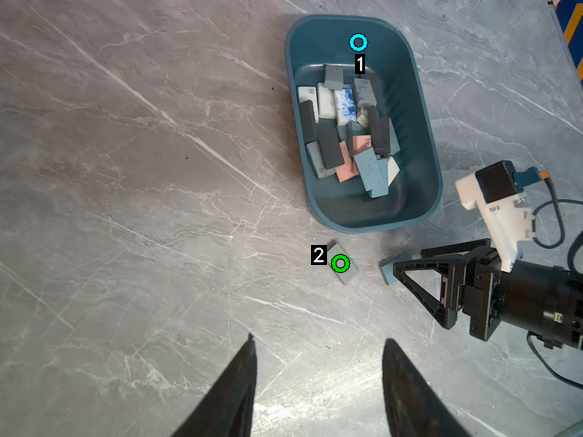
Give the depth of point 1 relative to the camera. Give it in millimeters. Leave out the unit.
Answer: 326
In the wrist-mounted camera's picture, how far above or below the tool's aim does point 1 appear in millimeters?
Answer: 133 up
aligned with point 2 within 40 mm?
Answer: no
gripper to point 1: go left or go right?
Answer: right
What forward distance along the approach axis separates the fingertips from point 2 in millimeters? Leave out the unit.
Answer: 183
